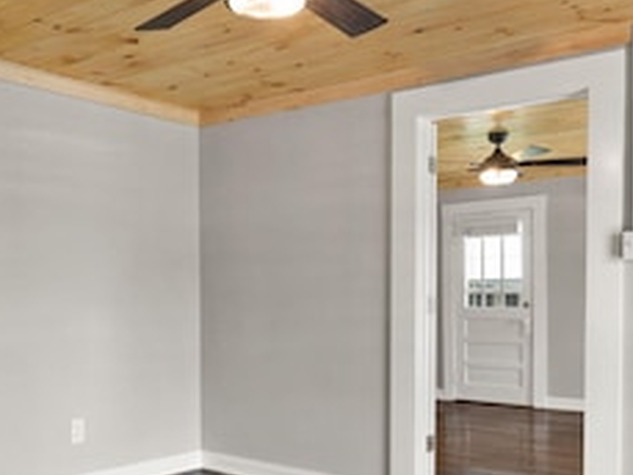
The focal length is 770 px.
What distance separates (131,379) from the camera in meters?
4.62

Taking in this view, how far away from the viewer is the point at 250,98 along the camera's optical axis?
487cm

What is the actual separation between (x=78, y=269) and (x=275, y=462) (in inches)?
67.1

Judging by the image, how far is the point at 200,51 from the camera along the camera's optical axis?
12.6ft

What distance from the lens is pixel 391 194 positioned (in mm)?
4425

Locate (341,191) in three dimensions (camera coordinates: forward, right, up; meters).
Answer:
(4.63, 0.11, 0.26)

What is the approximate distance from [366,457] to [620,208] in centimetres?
186

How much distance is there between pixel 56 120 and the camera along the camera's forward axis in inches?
168

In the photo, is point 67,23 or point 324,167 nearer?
point 67,23

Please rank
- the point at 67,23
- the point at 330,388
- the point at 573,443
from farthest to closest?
1. the point at 573,443
2. the point at 330,388
3. the point at 67,23

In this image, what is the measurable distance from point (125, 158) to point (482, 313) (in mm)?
5223

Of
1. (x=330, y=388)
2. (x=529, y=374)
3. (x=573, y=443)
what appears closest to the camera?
(x=330, y=388)

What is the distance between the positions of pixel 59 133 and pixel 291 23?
160 centimetres

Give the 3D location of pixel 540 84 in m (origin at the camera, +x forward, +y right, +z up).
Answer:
(3.99, 1.04, 0.73)

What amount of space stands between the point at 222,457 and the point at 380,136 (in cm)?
228

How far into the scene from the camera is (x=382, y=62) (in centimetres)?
419

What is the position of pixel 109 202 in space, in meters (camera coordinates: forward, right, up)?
(4.55, -1.28, 0.21)

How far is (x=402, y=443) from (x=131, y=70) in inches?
99.6

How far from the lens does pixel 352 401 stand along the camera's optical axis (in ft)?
14.7

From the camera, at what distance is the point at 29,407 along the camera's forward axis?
3979 millimetres

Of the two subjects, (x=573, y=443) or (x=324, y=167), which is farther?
(x=573, y=443)

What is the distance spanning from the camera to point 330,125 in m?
4.69
